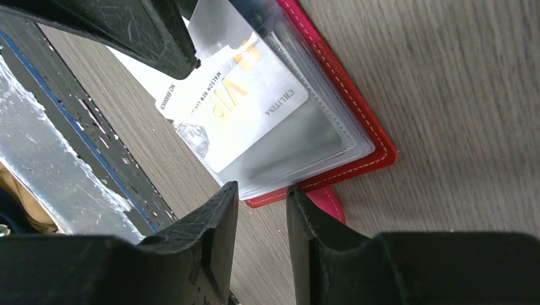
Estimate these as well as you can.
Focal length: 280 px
| the red card holder at 381,159 side relative to gripper (left/right) | right |
